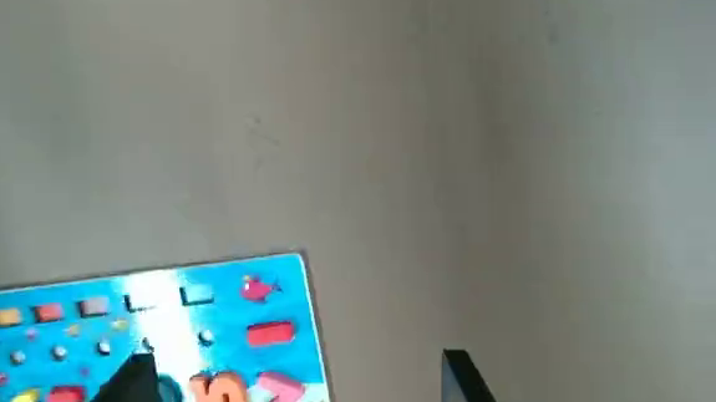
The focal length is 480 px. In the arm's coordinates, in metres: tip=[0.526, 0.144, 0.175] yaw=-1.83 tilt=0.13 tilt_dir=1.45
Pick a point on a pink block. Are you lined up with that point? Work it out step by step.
Pink block: pixel (285, 388)
Where the gripper would land: (351, 232)
Offset right in the picture ≈ -0.045 m
Offset up in the picture ≈ -0.110 m
Picture right, in the arm's axes = (cos(yaw), sin(yaw)) = (cos(-1.83), sin(-1.83)) = (-0.256, -0.967)
Picture up, in the arm's axes = (-sin(yaw), cos(yaw)) = (0.967, -0.256)
Move = offset right × picture right + offset up × picture up = -0.045 × (-0.256, -0.967) + (-0.110) × (0.967, -0.256) = (-0.095, 0.072) m
New position = tip + move = (0.526, 0.144) + (-0.095, 0.072) = (0.431, 0.216) m
Distance to move = √((-0.095)² + 0.072²) = 0.119 m
Lined up (within 0.02 m)? 0.119 ≥ 0.02, so no
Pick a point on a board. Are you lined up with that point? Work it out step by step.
Board: pixel (20, 356)
Where the gripper would land: (351, 232)
Offset right in the picture ≈ -0.255 m
Offset up in the picture ≈ -0.104 m
Picture right, in the arm's axes = (cos(yaw), sin(yaw)) = (cos(-1.83), sin(-1.83)) = (-0.256, -0.967)
Picture up, in the arm's axes = (-sin(yaw), cos(yaw)) = (0.967, -0.256)
Move = offset right × picture right + offset up × picture up = -0.255 × (-0.256, -0.967) + (-0.104) × (0.967, -0.256) = (-0.035, 0.273) m
New position = tip + move = (0.526, 0.144) + (-0.035, 0.273) = (0.491, 0.417) m
Distance to move = √((-0.035)² + 0.273²) = 0.275 m
Lined up (within 0.02 m)? 0.275 ≥ 0.02, so no
